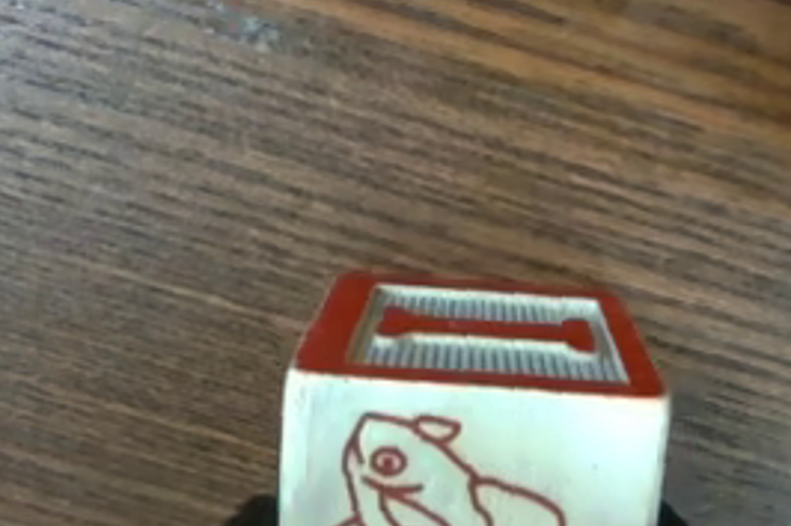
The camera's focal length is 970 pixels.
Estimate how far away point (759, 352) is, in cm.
10.4
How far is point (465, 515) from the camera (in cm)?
7.8
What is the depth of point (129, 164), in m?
0.102
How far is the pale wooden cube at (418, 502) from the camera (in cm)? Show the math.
Real size: about 3.0 cm
Endpoints: (281, 493), (655, 519)
Size in pixels = sqrt((655 - 281)^2 + (519 - 493)^2) = 375 px
Distance = focal length * real size / size in pixels = 970 * 3.0 / 375 = 7.8 cm
